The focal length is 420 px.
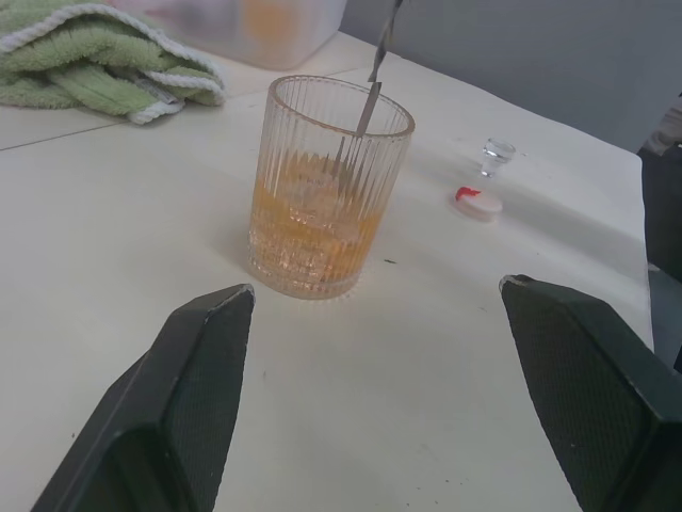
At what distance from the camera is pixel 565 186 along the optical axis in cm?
43.7

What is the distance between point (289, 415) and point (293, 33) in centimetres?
42.5

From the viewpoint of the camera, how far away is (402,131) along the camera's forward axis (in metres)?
0.20

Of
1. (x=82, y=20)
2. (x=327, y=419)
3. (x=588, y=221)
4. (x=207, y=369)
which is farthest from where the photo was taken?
(x=588, y=221)

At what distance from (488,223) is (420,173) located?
0.08m

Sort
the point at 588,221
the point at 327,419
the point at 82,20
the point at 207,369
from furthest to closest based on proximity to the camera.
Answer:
the point at 588,221 > the point at 82,20 > the point at 327,419 > the point at 207,369

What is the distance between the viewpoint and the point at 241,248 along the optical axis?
0.24 m

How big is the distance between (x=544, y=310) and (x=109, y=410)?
7.7 centimetres

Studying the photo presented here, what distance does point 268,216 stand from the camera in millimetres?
203

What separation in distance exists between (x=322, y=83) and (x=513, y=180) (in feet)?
0.87

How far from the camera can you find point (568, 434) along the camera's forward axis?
0.244ft

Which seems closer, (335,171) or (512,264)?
(335,171)

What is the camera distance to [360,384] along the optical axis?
0.621 ft

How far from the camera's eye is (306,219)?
19.2 centimetres

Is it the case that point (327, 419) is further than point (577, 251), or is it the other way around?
point (577, 251)

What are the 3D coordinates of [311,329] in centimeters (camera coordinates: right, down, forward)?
(-1.4, 3.8, 21.0)

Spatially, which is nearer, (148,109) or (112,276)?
(112,276)

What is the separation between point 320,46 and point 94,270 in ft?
1.63

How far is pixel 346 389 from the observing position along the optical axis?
186 mm

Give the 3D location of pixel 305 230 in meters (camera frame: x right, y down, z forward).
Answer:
(-0.016, -0.010, 0.195)

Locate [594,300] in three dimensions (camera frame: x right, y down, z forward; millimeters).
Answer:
(47, 9, 78)

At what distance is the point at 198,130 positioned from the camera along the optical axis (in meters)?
0.34

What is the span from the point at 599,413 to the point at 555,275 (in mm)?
258
